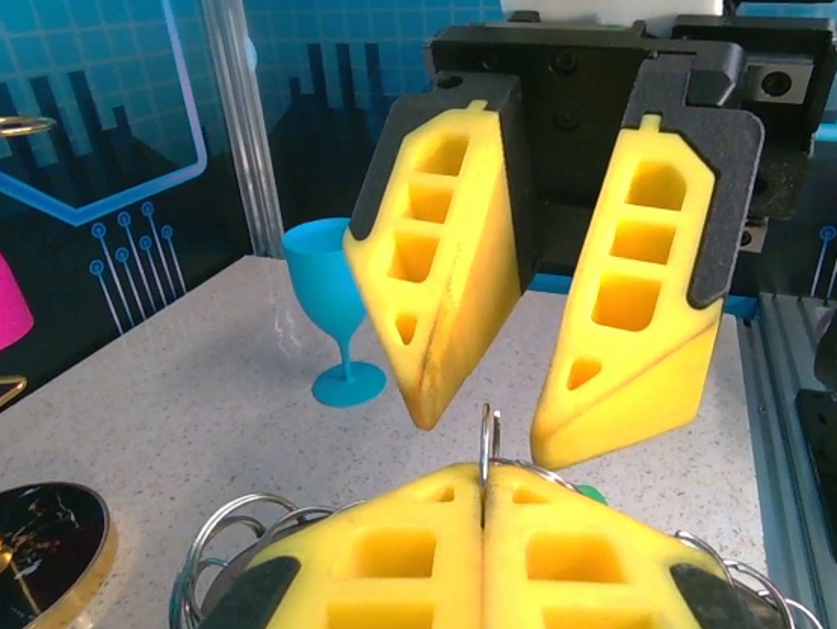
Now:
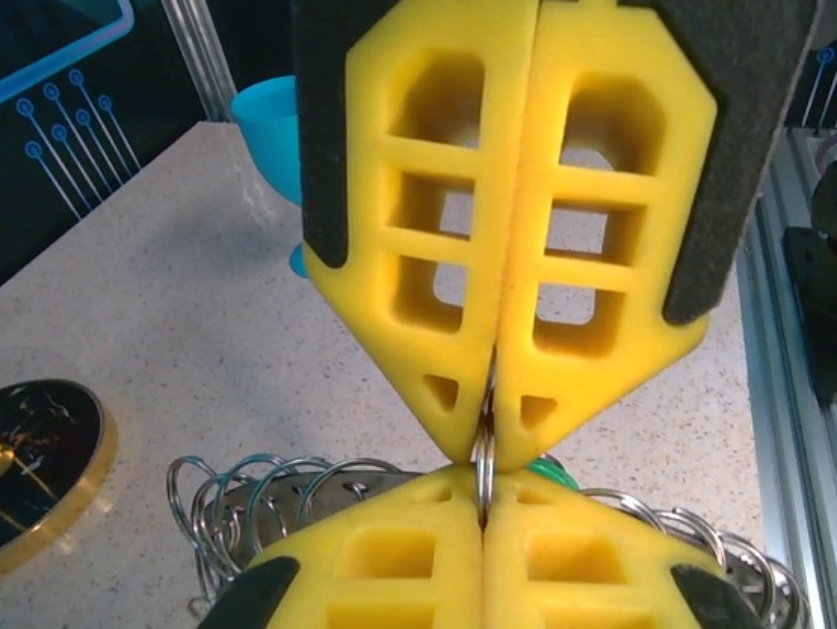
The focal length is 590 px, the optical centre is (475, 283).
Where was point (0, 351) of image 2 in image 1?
[21, 452]
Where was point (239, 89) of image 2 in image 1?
[286, 229]
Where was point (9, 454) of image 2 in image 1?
[7, 556]
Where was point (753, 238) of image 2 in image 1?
[766, 396]
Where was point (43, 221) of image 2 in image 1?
[89, 332]
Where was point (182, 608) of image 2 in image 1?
out of view
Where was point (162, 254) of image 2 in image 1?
[192, 372]
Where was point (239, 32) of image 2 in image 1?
[294, 181]
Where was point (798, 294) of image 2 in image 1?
[812, 454]
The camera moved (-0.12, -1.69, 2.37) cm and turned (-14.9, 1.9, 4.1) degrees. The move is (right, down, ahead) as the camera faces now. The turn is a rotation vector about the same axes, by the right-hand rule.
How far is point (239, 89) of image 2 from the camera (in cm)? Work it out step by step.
In image 1: (286, 229)
Lens distortion: small
With the camera's turn undone = (286, 229) rotated by (14.9, -1.9, -4.1) degrees = (243, 81)
Disparity in y = 81 − 89 = -8 px, too small to triangulate
Depth by eye ≈ 86.3 cm
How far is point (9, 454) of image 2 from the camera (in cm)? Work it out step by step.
In image 1: (7, 556)
Lens distortion: small
With the camera's turn undone = (7, 556) rotated by (14.9, -1.9, -4.1) degrees = (31, 421)
Disparity in y = 421 − 454 = -33 px
Pixels from centre = 421 − 283 = 138 px
Depth = (focal length × move down − pixels from centre × move ahead) / disparity = (590 × (-1.69) − 138 × 2.37) / (-33) = (-997.1 − 327.06) / (-33) = -1324.16 / (-33) = 40.1 cm
